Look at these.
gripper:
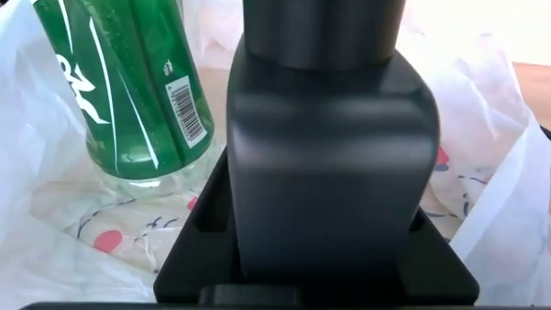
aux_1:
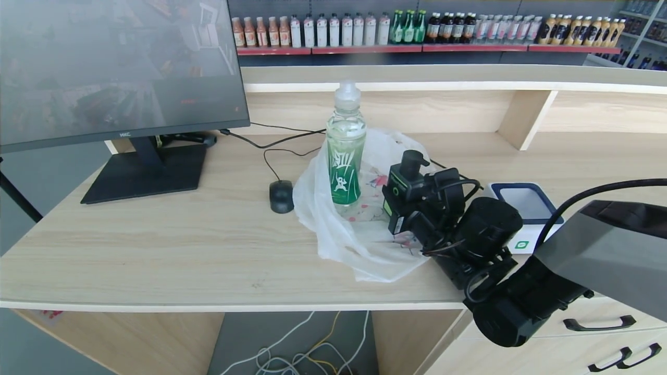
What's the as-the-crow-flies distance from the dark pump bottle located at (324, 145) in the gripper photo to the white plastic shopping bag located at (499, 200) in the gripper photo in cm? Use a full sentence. The segment joining the dark pump bottle located at (324, 145) in the gripper photo and the white plastic shopping bag located at (499, 200) in the gripper photo has a length of 9.3 centimeters.
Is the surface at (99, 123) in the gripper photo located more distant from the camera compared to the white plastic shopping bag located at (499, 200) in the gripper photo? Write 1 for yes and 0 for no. 1
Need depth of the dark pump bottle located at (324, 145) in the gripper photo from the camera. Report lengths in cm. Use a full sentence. Looking through the camera, the dark pump bottle located at (324, 145) in the gripper photo is about 5.1 centimeters away.
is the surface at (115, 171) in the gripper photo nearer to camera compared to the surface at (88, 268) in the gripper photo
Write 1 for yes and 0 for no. 0
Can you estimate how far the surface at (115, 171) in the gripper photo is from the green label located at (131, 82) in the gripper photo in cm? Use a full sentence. The surface at (115, 171) in the gripper photo lies at a distance from the green label located at (131, 82) in the gripper photo of about 4.8 centimeters.
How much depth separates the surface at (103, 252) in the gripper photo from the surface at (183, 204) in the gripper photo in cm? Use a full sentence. Subtracting the depth of the surface at (103, 252) in the gripper photo from that of the surface at (183, 204) in the gripper photo gives 2.5 centimeters.
